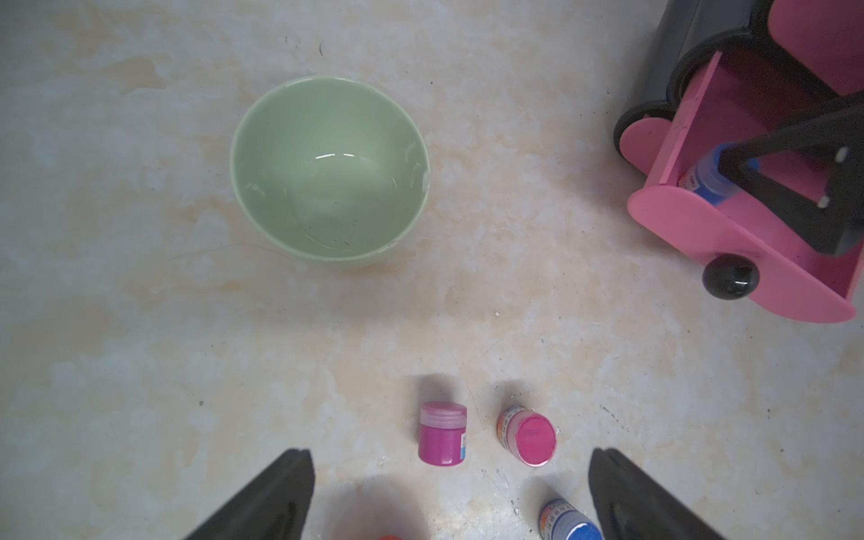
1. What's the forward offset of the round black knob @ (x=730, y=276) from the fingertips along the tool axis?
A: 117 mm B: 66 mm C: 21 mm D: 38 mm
A: 117 mm
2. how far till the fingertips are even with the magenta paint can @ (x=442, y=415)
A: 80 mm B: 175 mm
A: 80 mm
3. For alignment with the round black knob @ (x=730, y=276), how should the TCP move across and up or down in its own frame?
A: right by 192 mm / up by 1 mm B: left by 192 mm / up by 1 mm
A: right by 192 mm / up by 1 mm
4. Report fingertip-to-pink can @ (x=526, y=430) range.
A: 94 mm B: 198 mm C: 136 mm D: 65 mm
C: 136 mm
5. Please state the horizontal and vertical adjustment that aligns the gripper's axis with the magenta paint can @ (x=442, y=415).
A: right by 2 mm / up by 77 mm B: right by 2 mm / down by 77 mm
B: right by 2 mm / down by 77 mm
